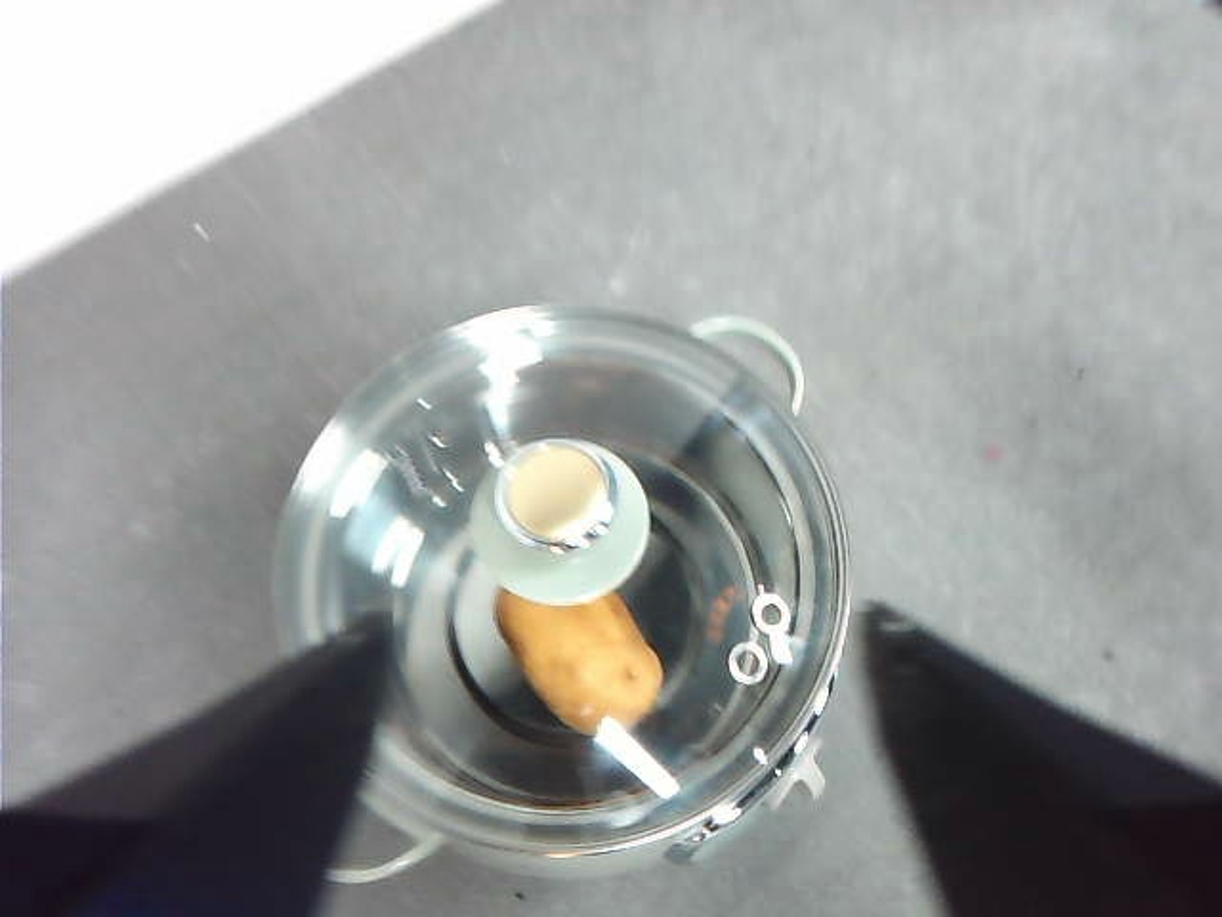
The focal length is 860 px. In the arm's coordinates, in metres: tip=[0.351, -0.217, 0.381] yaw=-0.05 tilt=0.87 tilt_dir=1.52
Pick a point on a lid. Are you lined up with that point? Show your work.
Lid: at (573, 574)
Spot straight below the gripper: (637, 843)
Error right in the picture: about -0.022 m
Error up in the picture: about 0.089 m
Picture right, in the arm's axes = (cos(yaw), sin(yaw)) = (cos(-0.05), sin(-0.05)) = (0.999, -0.050)
Picture up, in the arm's axes = (-sin(yaw), cos(yaw)) = (0.050, 0.999)
Move = error right * picture right + error up * picture up = -0.022 * (0.999, -0.050) + 0.089 * (0.050, 0.999) = (-0.018, 0.090) m
Target = tip + move = (0.351, -0.217) + (-0.018, 0.090) = (0.333, -0.127) m
Length of the move = sqrt((-0.018)^2 + 0.090^2) = 0.092 m
Lined up (within 0.02 m)? 0.092 >= 0.02, so no
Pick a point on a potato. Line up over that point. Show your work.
Potato: at (577, 660)
Spot straight below the gripper: (637, 843)
Error right in the picture: about -0.026 m
Error up in the picture: about 0.079 m
Picture right, in the arm's axes = (cos(yaw), sin(yaw)) = (cos(-0.05), sin(-0.05)) = (0.999, -0.050)
Picture up, in the arm's axes = (-sin(yaw), cos(yaw)) = (0.050, 0.999)
Move = error right * picture right + error up * picture up = -0.026 * (0.999, -0.050) + 0.079 * (0.050, 0.999) = (-0.022, 0.080) m
Target = tip + move = (0.351, -0.217) + (-0.022, 0.080) = (0.329, -0.137) m
Length of the move = sqrt((-0.022)^2 + 0.080^2) = 0.083 m
Already lined up (within 0.02 m)? 0.083 >= 0.02, so no
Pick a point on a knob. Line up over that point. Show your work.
Knob: at (554, 516)
Spot straight below the gripper: (637, 843)
Error right in the picture: about -0.029 m
Error up in the picture: about 0.105 m
Picture right, in the arm's axes = (cos(yaw), sin(yaw)) = (cos(-0.05), sin(-0.05)) = (0.999, -0.050)
Picture up, in the arm's axes = (-sin(yaw), cos(yaw)) = (0.050, 0.999)
Move = error right * picture right + error up * picture up = -0.029 * (0.999, -0.050) + 0.105 * (0.050, 0.999) = (-0.024, 0.106) m
Target = tip + move = (0.351, -0.217) + (-0.024, 0.106) = (0.327, -0.111) m
Length of the move = sqrt((-0.024)^2 + 0.106^2) = 0.109 m
Already lined up (within 0.02 m)? 0.109 >= 0.02, so no
